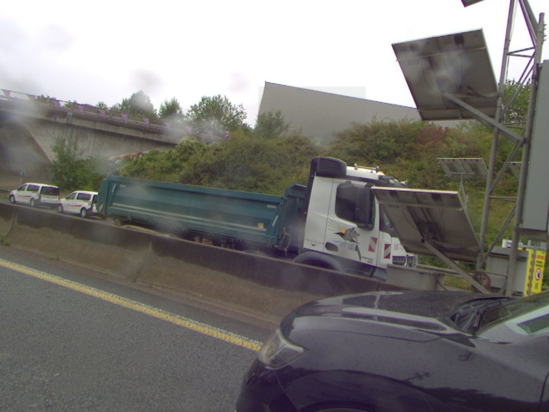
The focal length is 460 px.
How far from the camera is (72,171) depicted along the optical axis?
1805 inches

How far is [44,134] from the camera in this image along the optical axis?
160 ft

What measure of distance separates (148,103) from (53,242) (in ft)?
203

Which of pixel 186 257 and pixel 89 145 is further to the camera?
pixel 89 145

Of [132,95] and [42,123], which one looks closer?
[42,123]

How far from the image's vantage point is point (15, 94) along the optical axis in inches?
1879

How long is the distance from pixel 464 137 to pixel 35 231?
34246mm

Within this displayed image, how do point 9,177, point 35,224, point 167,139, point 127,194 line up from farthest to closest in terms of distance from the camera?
point 9,177 → point 167,139 → point 127,194 → point 35,224

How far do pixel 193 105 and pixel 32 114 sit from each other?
21.9 metres

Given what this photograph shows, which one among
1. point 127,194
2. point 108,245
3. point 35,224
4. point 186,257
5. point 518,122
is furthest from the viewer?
point 127,194

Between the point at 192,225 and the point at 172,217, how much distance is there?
2.60ft

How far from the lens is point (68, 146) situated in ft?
151

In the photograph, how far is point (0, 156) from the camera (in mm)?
53708

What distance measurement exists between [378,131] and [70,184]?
29975 millimetres

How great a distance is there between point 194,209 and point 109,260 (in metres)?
3.75

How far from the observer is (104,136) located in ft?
162

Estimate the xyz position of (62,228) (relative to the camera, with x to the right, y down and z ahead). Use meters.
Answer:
(-4.06, 0.42, 9.01)

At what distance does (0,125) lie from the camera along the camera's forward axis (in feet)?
172

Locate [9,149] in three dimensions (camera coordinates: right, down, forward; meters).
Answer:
(-29.29, -6.01, 52.09)

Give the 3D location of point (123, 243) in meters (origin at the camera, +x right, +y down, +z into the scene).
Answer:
(-2.61, 0.63, 8.11)

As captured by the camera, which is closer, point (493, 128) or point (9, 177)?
point (493, 128)

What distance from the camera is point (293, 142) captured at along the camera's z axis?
45032 millimetres

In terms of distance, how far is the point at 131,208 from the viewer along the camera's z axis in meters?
12.9
